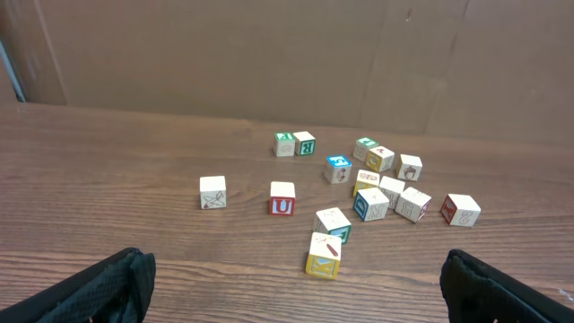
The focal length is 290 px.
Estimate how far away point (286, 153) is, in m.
0.485
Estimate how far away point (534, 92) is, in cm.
58.8
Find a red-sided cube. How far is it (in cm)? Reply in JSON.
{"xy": [282, 199], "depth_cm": 34.6}
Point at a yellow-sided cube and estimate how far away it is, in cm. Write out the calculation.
Pixel: (324, 256)
Endpoints: (320, 276), (328, 235)
Size in pixels = √((328 - 320)² + (276 - 235)²) = 42 px
Physical size ≈ 3.9 cm
Depth = focal length · physical size / size in pixels = 290 · 3.9 / 42 = 26.9 cm
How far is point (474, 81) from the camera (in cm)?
57.5
